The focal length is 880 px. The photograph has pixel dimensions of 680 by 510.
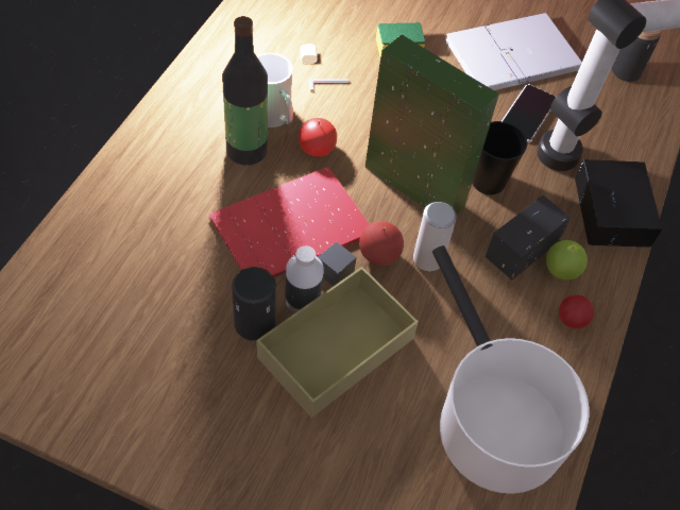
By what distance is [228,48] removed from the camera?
70.00 inches

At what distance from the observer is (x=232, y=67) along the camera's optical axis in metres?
1.442

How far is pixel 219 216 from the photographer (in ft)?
5.017

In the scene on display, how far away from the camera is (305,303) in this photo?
1.412m

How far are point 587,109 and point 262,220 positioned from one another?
0.600 metres

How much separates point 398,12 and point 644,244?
28.50 inches

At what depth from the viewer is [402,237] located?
1477 mm

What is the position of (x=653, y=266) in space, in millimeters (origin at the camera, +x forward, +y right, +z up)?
(2436, 874, -31)

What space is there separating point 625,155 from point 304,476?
2.919 feet

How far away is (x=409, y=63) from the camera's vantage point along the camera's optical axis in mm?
1378

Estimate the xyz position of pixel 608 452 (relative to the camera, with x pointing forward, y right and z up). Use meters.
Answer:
(2.113, 0.648, -0.476)

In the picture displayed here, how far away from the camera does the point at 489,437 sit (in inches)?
52.64

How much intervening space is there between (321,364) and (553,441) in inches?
14.77

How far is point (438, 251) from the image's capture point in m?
1.356

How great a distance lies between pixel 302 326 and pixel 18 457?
951 mm

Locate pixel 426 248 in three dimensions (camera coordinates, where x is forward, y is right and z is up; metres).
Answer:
(1.450, 0.143, 0.011)

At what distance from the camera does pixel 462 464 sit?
128.3 cm

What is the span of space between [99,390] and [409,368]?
1.574ft

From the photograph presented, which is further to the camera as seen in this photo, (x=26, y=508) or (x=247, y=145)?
(x=26, y=508)
